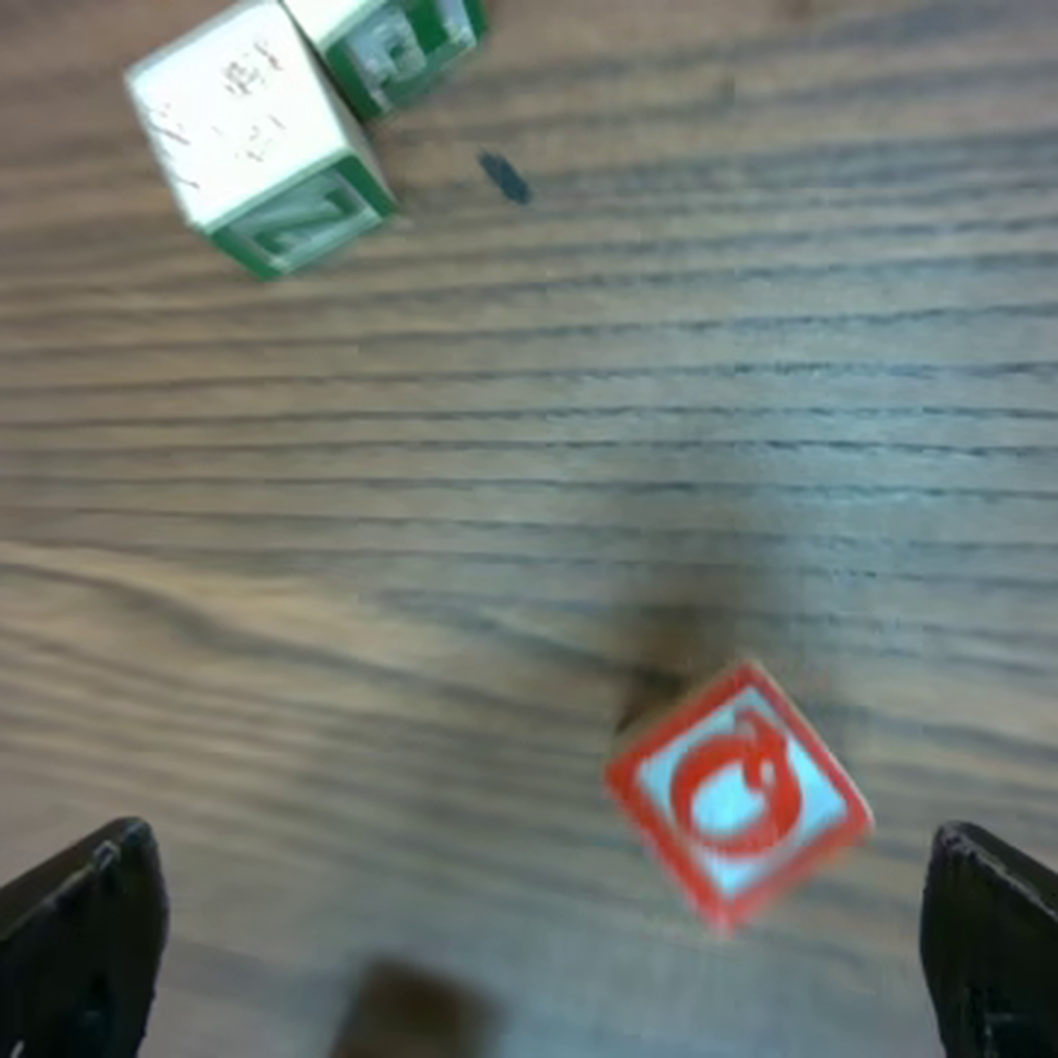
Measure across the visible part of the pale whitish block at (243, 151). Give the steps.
True size ≈ 3.2 cm
Endpoints: (173, 193), (335, 98)
Apparent size = √((335 - 173)² + (193 - 98)²) = 188 px
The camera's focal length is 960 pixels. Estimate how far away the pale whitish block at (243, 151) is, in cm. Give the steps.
Depth = focal length × true size / apparent size = 960 × 3.2 / 188 = 16.3 cm
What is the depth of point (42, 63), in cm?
20.1
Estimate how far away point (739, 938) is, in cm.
16.8
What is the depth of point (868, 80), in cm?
17.2
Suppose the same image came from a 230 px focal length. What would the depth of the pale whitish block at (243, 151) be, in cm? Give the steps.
Depth = focal length × true size / apparent size = 230 × 3.2 / 188 = 3.9 cm
